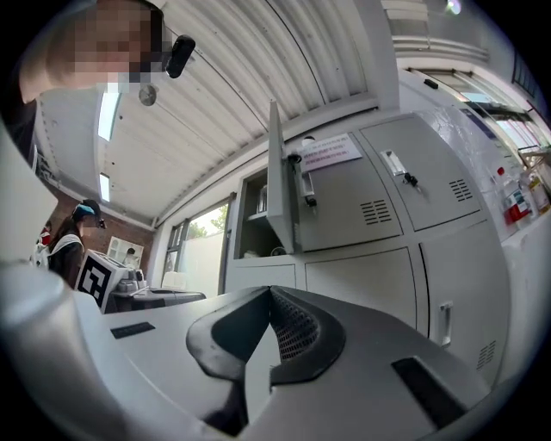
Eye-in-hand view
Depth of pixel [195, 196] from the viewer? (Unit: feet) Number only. 7.1
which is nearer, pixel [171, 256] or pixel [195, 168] pixel [195, 168]
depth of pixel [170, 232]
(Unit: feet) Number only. 10.0
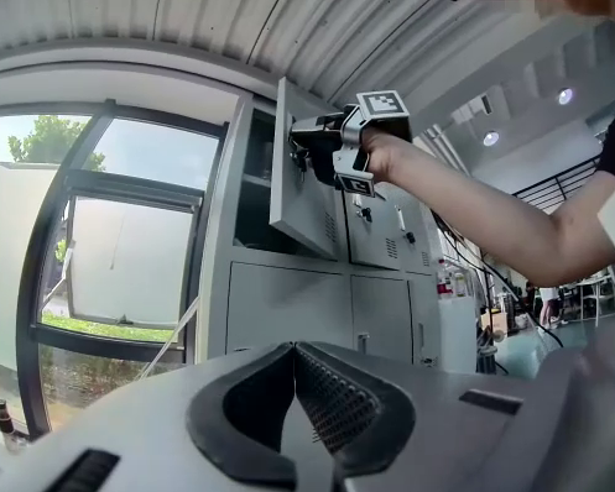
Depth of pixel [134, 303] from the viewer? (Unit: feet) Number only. 2.6
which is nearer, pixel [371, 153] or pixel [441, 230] pixel [371, 153]
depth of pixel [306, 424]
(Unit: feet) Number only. 0.9
